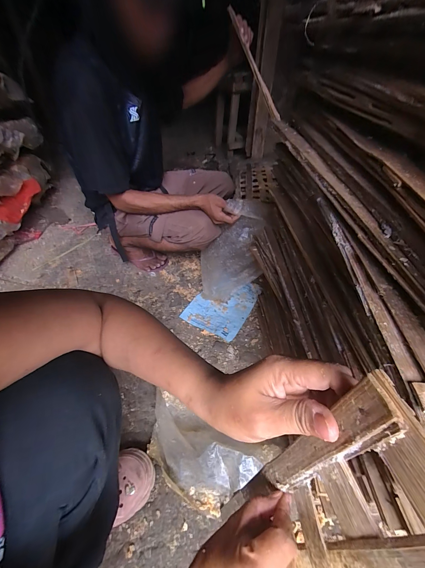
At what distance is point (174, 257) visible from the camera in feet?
3.67

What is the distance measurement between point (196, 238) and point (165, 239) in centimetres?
11.4

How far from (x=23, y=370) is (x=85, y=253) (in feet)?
3.58

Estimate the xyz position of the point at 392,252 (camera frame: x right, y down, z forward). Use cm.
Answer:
(13.6, -2.4, 18.2)

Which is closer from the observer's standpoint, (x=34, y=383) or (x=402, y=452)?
(x=402, y=452)

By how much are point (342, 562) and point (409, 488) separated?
0.306 feet

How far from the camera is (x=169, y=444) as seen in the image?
526 millimetres

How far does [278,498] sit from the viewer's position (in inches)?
9.02

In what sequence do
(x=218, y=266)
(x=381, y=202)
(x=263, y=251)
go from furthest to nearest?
(x=218, y=266)
(x=263, y=251)
(x=381, y=202)

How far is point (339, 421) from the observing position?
0.15 m

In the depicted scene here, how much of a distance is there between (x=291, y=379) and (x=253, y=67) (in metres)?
0.81

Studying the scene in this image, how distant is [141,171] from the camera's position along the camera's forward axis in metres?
0.83

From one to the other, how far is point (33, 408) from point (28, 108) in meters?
1.87

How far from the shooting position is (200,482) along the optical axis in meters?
0.50

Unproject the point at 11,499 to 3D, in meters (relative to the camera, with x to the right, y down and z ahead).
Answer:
(-0.176, 0.188, 0.211)

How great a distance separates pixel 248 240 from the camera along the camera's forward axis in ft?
2.52

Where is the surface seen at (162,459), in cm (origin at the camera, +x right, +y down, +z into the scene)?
(-10.9, 38.6, 52.9)

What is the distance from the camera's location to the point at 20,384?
221 millimetres

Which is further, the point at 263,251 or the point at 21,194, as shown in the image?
the point at 21,194

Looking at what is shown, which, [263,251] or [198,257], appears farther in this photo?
[198,257]

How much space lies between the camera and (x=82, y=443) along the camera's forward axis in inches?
9.23

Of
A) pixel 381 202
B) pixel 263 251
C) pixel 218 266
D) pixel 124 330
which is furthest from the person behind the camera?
pixel 218 266

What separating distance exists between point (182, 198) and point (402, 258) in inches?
25.80
